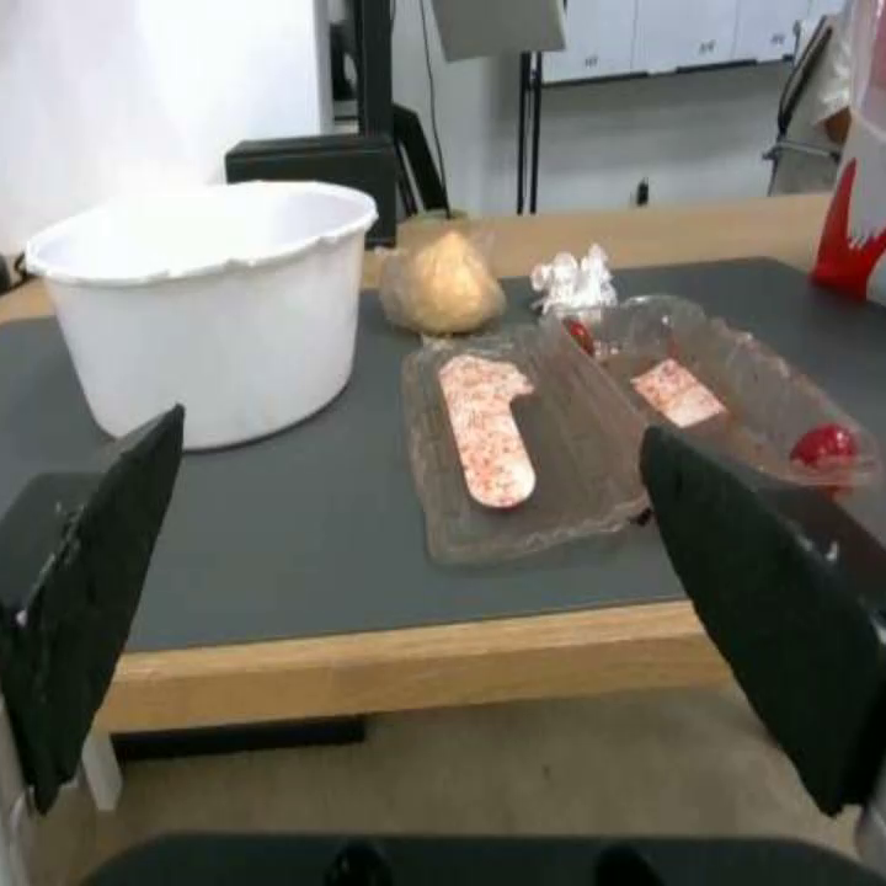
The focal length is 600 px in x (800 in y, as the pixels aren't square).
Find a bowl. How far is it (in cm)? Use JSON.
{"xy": [203, 308], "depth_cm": 31.9}
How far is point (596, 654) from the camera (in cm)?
23.9
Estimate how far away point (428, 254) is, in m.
0.477
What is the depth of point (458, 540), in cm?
28.5
